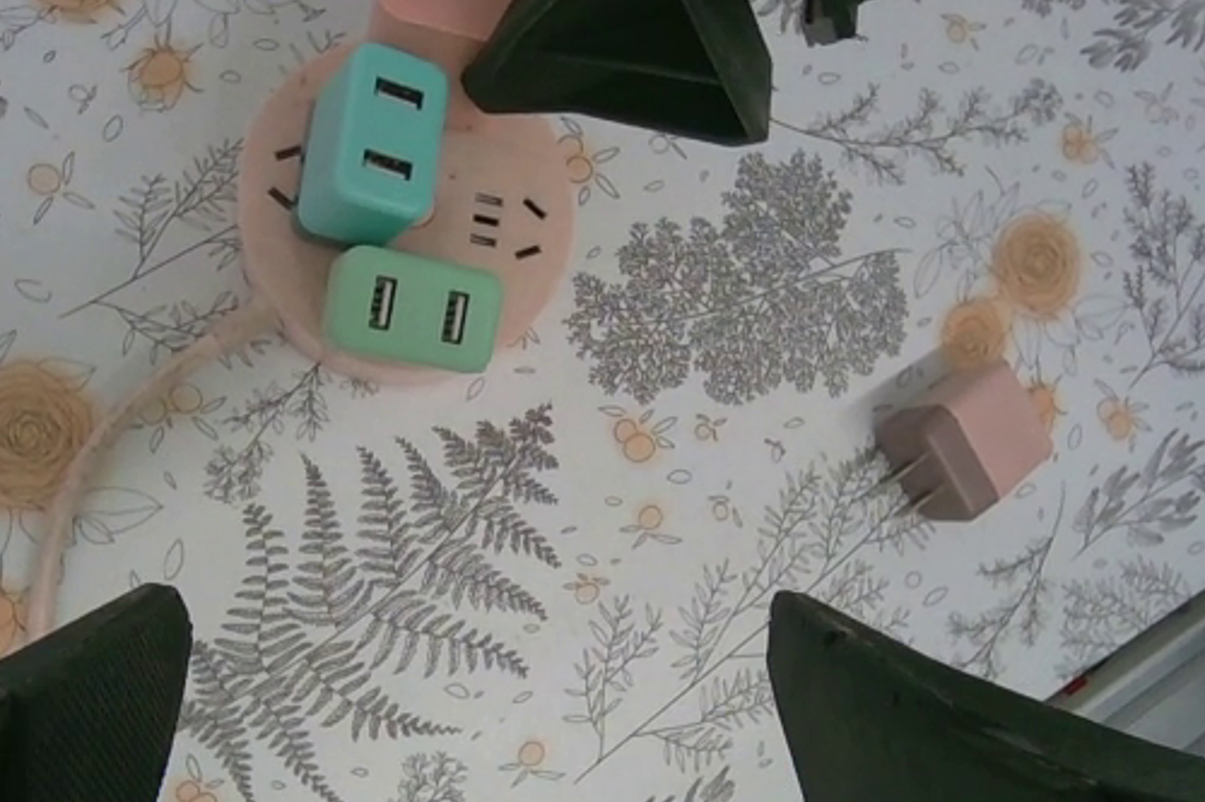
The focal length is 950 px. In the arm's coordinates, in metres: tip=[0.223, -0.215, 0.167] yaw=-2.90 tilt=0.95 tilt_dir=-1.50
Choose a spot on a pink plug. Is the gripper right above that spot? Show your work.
Pink plug: pixel (960, 449)
Going straight down, the gripper lands at: (364, 576)
Error right in the image ≈ 0.199 m
Error up in the image ≈ 0.044 m
Image right, in the arm's axes = (cos(yaw), sin(yaw)) = (cos(-2.90), sin(-2.90)) = (-0.971, -0.239)
Image up, in the arm's axes = (-sin(yaw), cos(yaw)) = (0.239, -0.971)
Move = error right × image right + error up × image up = 0.199 × (-0.971, -0.239) + 0.044 × (0.239, -0.971) = (-0.183, -0.090) m
New position = tip + move = (0.223, -0.215) + (-0.183, -0.090) = (0.040, -0.305) m
Length of the move = √((-0.183)² + (-0.090)²) = 0.204 m
Lined up (within 0.02 m)? 0.204 ≥ 0.02, so no
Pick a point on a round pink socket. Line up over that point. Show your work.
Round pink socket: pixel (504, 215)
Going straight down, the gripper lands at: (364, 576)
Error right in the image ≈ 0.037 m
Error up in the image ≈ 0.109 m
Image right, in the arm's axes = (cos(yaw), sin(yaw)) = (cos(-2.90), sin(-2.90)) = (-0.971, -0.239)
Image up, in the arm's axes = (-sin(yaw), cos(yaw)) = (0.239, -0.971)
Move = error right × image right + error up × image up = 0.037 × (-0.971, -0.239) + 0.109 × (0.239, -0.971) = (-0.010, -0.115) m
New position = tip + move = (0.223, -0.215) + (-0.010, -0.115) = (0.213, -0.330) m
Length of the move = √((-0.010)² + (-0.115)²) = 0.115 m
Lined up before moving (within 0.02 m)? 0.115 ≥ 0.02, so no
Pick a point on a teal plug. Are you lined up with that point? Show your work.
Teal plug: pixel (403, 307)
Going straight down, the gripper lands at: (364, 576)
Error right in the image ≈ -0.001 m
Error up in the image ≈ 0.067 m
Image right, in the arm's axes = (cos(yaw), sin(yaw)) = (cos(-2.90), sin(-2.90)) = (-0.971, -0.239)
Image up, in the arm's axes = (-sin(yaw), cos(yaw)) = (0.239, -0.971)
Move = error right × image right + error up × image up = -0.001 × (-0.971, -0.239) + 0.067 × (0.239, -0.971) = (0.017, -0.065) m
New position = tip + move = (0.223, -0.215) + (0.017, -0.065) = (0.240, -0.280) m
Length of the move = √(0.017² + (-0.065)²) = 0.067 m
Lined up (within 0.02 m)? 0.067 ≥ 0.02, so no
